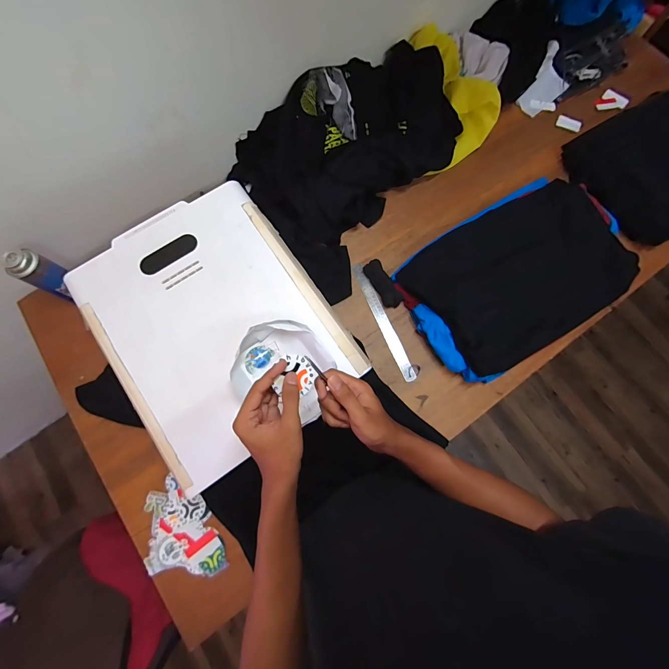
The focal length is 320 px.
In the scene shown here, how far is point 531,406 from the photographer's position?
1505 mm

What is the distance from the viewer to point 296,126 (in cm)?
78.3

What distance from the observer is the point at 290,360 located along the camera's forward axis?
39.3cm

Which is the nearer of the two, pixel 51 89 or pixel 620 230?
pixel 51 89

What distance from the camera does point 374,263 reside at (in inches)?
31.26

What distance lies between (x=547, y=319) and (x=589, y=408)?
3.671 ft

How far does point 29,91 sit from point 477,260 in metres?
0.974

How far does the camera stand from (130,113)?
2.334ft

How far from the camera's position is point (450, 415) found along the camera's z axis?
2.429 ft

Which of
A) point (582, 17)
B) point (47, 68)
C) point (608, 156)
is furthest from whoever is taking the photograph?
point (582, 17)

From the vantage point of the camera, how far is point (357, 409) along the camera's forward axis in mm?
394

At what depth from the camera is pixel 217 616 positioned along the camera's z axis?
2.024ft

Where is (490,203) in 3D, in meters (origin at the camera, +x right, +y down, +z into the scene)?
(0.435, -0.366, 0.877)

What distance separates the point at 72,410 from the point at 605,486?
2036mm

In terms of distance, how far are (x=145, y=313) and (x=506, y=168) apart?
39.73 inches

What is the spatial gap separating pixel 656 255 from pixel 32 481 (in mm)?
2436

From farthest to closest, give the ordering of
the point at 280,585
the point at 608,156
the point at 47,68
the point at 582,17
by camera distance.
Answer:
the point at 582,17 > the point at 608,156 > the point at 47,68 > the point at 280,585

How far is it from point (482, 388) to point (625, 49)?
113.3cm

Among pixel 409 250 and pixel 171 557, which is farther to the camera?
pixel 409 250

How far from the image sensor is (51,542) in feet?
4.398

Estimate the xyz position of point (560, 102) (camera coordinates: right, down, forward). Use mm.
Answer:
(668, -684, 931)

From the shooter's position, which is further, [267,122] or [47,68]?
[267,122]

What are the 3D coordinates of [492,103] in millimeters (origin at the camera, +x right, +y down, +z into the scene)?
(414, -604, 827)
